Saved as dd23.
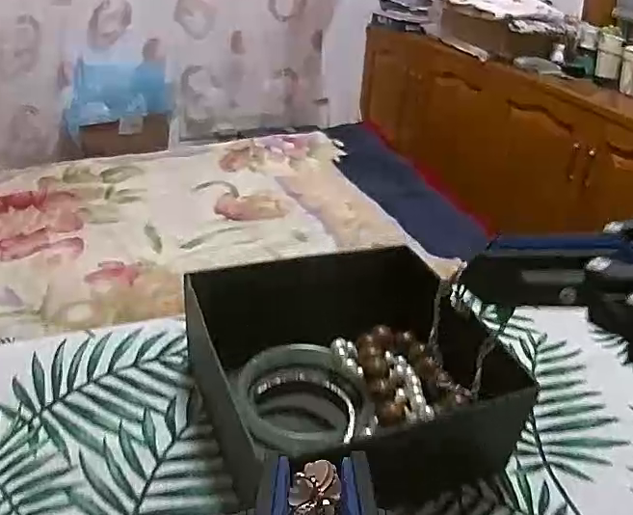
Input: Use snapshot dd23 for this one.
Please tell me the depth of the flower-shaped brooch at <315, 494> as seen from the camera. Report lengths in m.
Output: The z-distance from the camera to the flower-shaped brooch at <315, 494> is 0.117 m.
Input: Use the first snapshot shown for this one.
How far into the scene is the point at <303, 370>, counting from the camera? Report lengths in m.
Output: The depth at the point at <303, 370> is 0.314 m.
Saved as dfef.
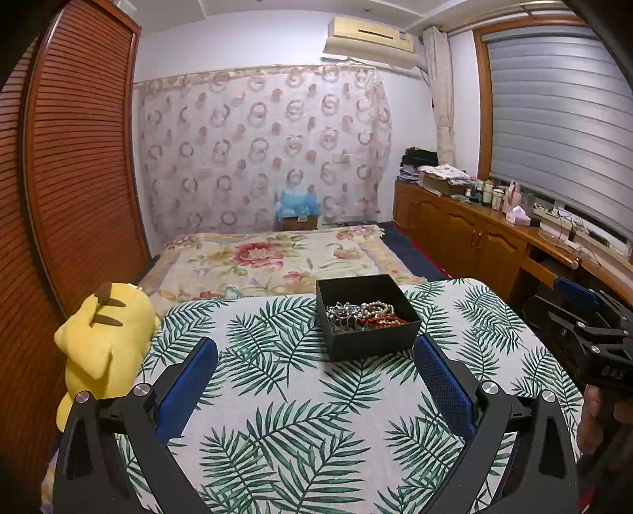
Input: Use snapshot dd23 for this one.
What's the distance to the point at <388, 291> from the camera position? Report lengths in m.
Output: The point at <388, 291> appears at a camera distance of 0.335 m.
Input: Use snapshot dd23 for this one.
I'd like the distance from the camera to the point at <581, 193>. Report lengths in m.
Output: The distance between the lens and the point at <581, 193> is 1.471 m.
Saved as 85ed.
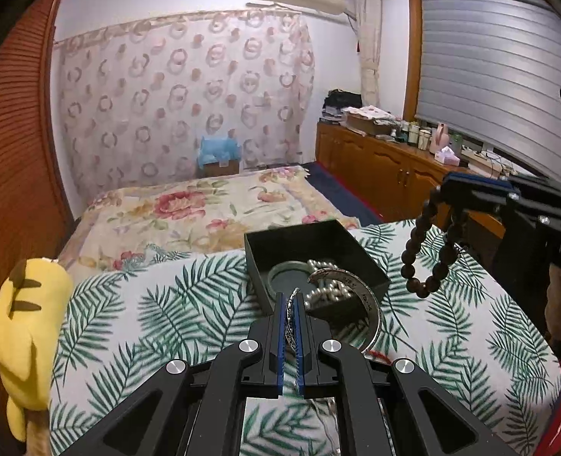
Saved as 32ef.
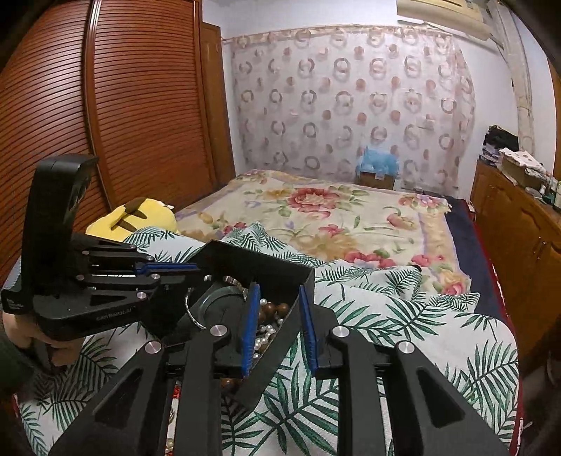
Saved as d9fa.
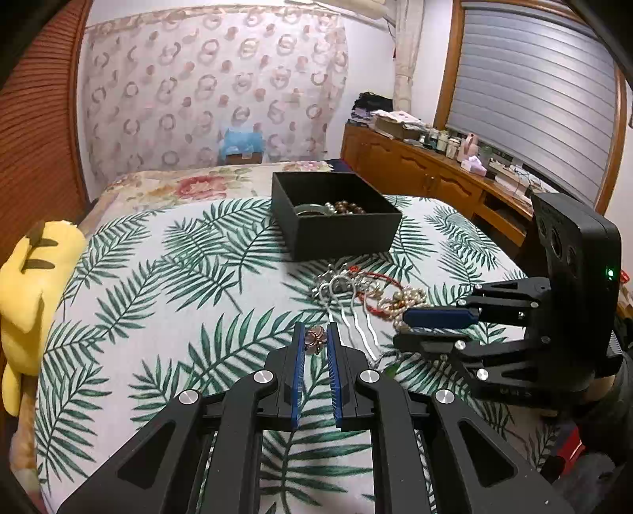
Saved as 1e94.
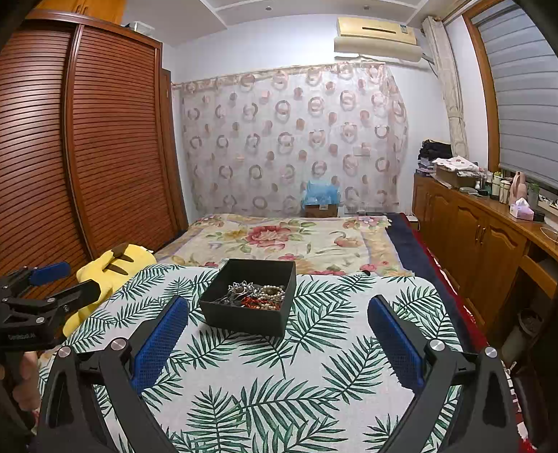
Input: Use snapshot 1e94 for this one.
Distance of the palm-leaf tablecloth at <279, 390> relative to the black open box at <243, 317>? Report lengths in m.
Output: The segment joining the black open box at <243, 317> and the palm-leaf tablecloth at <279, 390> has a length of 0.115 m.
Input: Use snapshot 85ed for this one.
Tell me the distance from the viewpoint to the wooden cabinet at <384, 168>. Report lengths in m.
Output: The estimated depth of the wooden cabinet at <384, 168> from the camera is 1.513 m.
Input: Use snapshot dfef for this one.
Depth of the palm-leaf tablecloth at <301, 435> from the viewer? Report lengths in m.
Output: The palm-leaf tablecloth at <301, 435> appears at a camera distance of 0.222 m.
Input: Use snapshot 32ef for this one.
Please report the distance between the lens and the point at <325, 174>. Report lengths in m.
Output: The camera is separated from the point at <325, 174> by 1.996 m.
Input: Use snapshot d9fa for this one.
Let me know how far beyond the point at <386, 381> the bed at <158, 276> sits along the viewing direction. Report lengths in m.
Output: The additional distance from the camera to the bed at <158, 276>, beyond the point at <386, 381>, is 0.140 m.
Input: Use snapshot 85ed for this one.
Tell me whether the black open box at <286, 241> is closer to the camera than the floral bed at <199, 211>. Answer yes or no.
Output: yes
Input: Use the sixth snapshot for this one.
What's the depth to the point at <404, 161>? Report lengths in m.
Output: Relative to the camera, the point at <404, 161> sits at a depth of 1.916 m.
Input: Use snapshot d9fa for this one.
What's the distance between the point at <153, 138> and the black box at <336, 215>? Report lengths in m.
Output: The straight-line distance between the point at <153, 138> and the black box at <336, 215> is 2.061 m.
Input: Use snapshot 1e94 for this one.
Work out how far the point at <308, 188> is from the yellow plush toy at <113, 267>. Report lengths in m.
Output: The direct distance between the point at <308, 188> and the yellow plush toy at <113, 267> works out to 1.858 m.
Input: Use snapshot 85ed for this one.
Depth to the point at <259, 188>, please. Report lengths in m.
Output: The distance from the camera to the point at <259, 188> is 1.245 m.
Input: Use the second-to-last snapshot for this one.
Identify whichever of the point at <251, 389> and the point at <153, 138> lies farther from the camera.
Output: Between the point at <251, 389> and the point at <153, 138>, the more distant from the lens is the point at <153, 138>.
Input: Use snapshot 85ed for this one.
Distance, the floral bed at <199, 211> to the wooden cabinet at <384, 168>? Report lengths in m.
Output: The actual distance between the floral bed at <199, 211> and the wooden cabinet at <384, 168> is close to 1.259 m.
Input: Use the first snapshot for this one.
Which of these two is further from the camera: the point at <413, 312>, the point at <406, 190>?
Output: Looking at the point at <413, 312> and the point at <406, 190>, the one further back is the point at <406, 190>.
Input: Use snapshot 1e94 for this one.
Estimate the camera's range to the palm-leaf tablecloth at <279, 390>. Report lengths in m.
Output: Looking through the camera, the palm-leaf tablecloth at <279, 390> is about 0.215 m away.
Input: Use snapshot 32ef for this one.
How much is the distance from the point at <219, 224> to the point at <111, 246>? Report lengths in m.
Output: distance from the point at <219, 224> to the point at <111, 246> is roughly 0.782 m
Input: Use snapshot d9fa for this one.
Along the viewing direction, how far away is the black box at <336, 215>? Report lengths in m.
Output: Along the camera's viewing axis, the black box at <336, 215> is 0.235 m out.
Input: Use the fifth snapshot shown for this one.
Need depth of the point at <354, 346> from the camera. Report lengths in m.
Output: The distance from the camera to the point at <354, 346> comes out to 0.192 m.
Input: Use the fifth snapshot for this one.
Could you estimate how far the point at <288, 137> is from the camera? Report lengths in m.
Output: The z-distance from the camera to the point at <288, 137> is 1.935 m.
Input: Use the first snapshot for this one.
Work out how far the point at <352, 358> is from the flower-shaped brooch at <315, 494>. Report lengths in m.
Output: The real-world distance between the point at <352, 358> and the flower-shaped brooch at <315, 494> is approximately 0.188 m.
